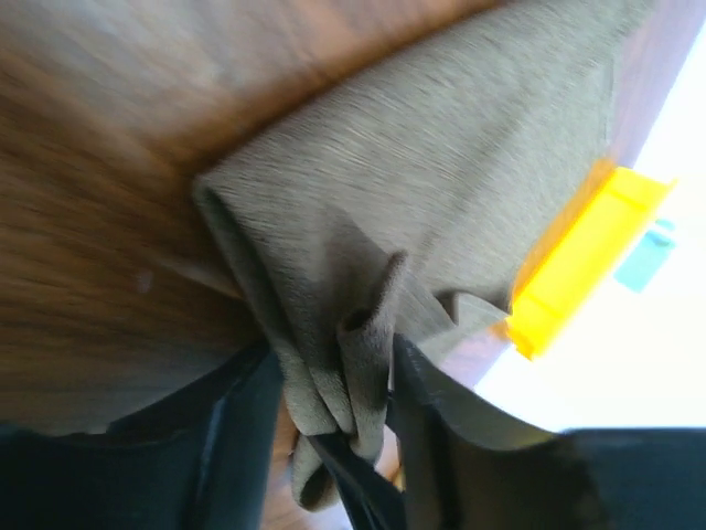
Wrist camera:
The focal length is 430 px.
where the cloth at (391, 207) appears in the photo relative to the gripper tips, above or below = above
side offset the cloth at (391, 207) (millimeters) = 19 to the right
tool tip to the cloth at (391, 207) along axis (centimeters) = 2.9
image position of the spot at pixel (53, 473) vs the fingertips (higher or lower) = lower
